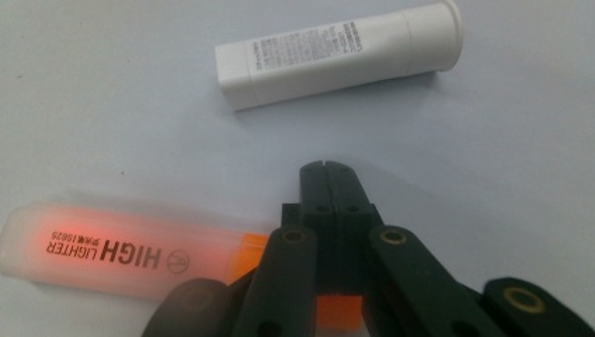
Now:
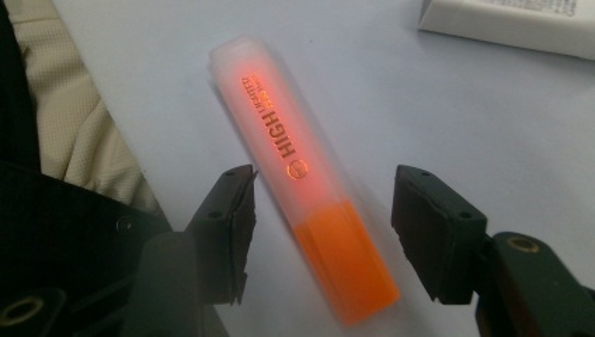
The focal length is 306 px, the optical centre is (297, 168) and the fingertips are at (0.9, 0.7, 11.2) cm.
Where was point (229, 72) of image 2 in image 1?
[28, 255]
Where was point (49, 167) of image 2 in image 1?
out of view
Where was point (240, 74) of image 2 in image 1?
[41, 248]
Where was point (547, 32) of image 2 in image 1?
[350, 71]
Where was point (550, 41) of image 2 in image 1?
[359, 76]
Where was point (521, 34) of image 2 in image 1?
[328, 80]
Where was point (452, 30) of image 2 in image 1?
[264, 101]
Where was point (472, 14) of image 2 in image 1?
[269, 83]
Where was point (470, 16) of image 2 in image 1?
[269, 84]
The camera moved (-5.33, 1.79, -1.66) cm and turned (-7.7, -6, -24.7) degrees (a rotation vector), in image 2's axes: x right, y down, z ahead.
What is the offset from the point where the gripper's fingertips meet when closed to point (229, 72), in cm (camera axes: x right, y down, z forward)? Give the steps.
In image 1: (28, 255)
Lens distortion: small
Corrected for the turn = (28, 255) rotated by (7.7, 6, 24.7) degrees = (78, 105)
Shift in x = 78 - 229 = -151 px
Pixels from centre = 78 - 297 = -219 px
Depth = (focal length * move right - pixels from centre * move ahead) / shift = (306 * (-5.33) - (-219) * (-1.66)) / (-151) = (-1630.98 - 363.54) / (-151) = -1994.52 / (-151) = 13.2 cm
Right of the camera = (x - centre x) * depth / focal length = (229 - 297) * 13.2 / 306 = -2.9 cm
Down from the camera = (y - centre y) * depth / focal length = (72 - 168) * 13.2 / 306 = -4.1 cm
Offset = (right, down, depth) - fingertips = (-2.9, -4.1, 13.2) - (0.9, 0.7, 11.2) = (-3.8, -4.8, 2.0) cm
Between the fingers? no
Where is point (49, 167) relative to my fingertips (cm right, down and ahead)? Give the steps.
In image 1: out of view, so can't triangulate
Depth by eye: about 23.6 cm
Right of the camera: about -19.3 cm
Down from the camera: about 0.0 cm
Offset = (right, down, depth) - fingertips = (-19.3, 0.0, 23.6) - (0.9, 0.7, 11.2) = (-20.2, -0.7, 12.4) cm
Between the fingers? no
